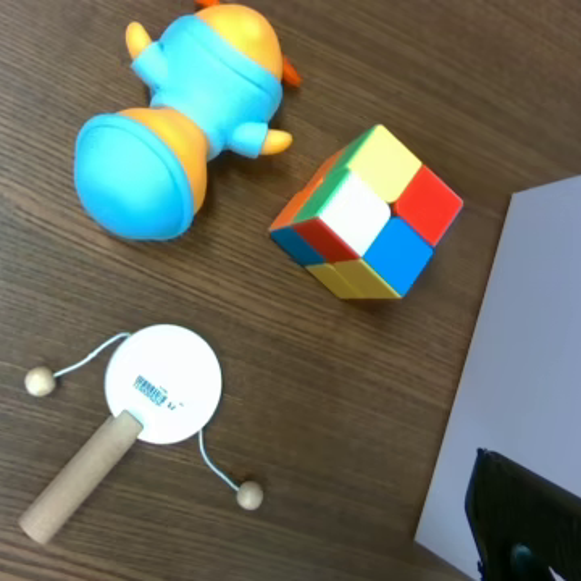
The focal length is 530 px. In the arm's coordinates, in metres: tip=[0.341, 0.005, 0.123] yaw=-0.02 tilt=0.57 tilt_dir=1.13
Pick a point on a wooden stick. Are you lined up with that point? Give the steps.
Wooden stick: at (113, 438)
Spot straight below the gripper: (139, 390)
Gap right in the image ≈ -0.010 m
Gap up in the image ≈ -0.018 m
Image right, in the arm's axes = (cos(yaw), sin(yaw)) = (cos(-0.02), sin(-0.02)) = (1.000, -0.020)
Image up, in the arm's axes = (-sin(yaw), cos(yaw)) = (0.020, 1.000)
Move = gap right · image right + gap up · image up = -0.010 · (1.000, -0.020) + (-0.018) · (0.020, 1.000) = (-0.010, -0.018) m
Target = tip + move = (0.341, 0.005) + (-0.010, -0.018) = (0.331, -0.013) m
Length of the move = √((-0.010)² + (-0.018)²) = 0.021 m
Lined up (within 0.02 m)? 0.021 ≥ 0.02, so no
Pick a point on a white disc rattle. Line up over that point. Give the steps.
White disc rattle: at (163, 378)
Spot straight below the gripper: (139, 390)
Gap right in the image ≈ 0.011 m
Gap up in the image ≈ 0.005 m
Image right, in the arm's axes = (cos(yaw), sin(yaw)) = (cos(-0.02), sin(-0.02)) = (1.000, -0.020)
Image up, in the arm's axes = (-sin(yaw), cos(yaw)) = (0.020, 1.000)
Move = gap right · image right + gap up · image up = 0.011 · (1.000, -0.020) + 0.005 · (0.020, 1.000) = (0.011, 0.005) m
Target = tip + move = (0.341, 0.005) + (0.011, 0.005) = (0.352, 0.010) m
Length of the move = √(0.011² + 0.005²) = 0.012 m
Lined up already (within 0.02 m)? 0.012 < 0.02, so yes
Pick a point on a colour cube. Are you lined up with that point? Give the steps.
Colour cube: at (360, 226)
Spot straight below the gripper: (139, 390)
Gap right in the image ≈ 0.080 m
Gap up in the image ≈ 0.066 m
Image right, in the arm's axes = (cos(yaw), sin(yaw)) = (cos(-0.02), sin(-0.02)) = (1.000, -0.020)
Image up, in the arm's axes = (-sin(yaw), cos(yaw)) = (0.020, 1.000)
Move = gap right · image right + gap up · image up = 0.080 · (1.000, -0.020) + 0.066 · (0.020, 1.000) = (0.081, 0.064) m
Target = tip + move = (0.341, 0.005) + (0.081, 0.064) = (0.422, 0.069) m
Length of the move = √(0.081² + 0.064²) = 0.103 m
Lined up (within 0.02 m)? 0.103 ≥ 0.02, so no
